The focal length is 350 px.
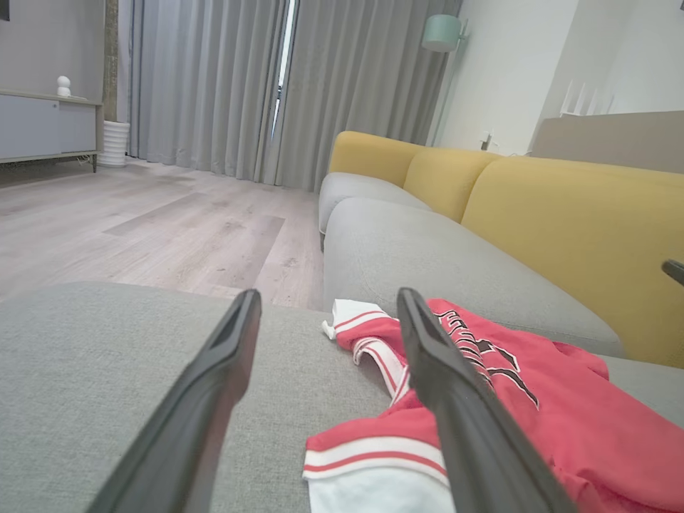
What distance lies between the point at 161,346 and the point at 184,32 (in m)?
3.813

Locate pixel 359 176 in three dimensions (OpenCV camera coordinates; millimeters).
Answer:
(125, -590, 2602)

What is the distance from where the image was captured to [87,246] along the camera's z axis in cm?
131.1

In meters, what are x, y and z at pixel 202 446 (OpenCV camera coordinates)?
(-0.025, 0.034, 0.060)

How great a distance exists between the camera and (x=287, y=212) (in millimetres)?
2567

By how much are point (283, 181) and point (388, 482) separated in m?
3.637

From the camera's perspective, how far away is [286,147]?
355.2 cm

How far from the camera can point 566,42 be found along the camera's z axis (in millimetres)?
1661

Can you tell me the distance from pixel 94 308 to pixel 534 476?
0.410m

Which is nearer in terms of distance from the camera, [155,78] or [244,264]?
[244,264]

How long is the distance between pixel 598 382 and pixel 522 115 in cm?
195.3

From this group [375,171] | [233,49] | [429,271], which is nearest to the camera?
[429,271]

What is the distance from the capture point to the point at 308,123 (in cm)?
350.4

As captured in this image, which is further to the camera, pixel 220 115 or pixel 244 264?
pixel 220 115

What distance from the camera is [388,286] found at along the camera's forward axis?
2.152 ft

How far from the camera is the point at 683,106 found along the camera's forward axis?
1.320 meters

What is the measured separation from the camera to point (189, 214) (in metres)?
2.000

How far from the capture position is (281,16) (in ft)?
10.515

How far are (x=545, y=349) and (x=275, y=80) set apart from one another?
3.582m

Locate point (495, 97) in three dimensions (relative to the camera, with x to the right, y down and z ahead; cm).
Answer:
(97.7, -101.3, 228.7)

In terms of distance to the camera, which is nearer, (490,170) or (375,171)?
(490,170)

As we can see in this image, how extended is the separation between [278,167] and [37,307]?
11.210 ft

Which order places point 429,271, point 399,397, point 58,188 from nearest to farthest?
point 399,397 < point 429,271 < point 58,188
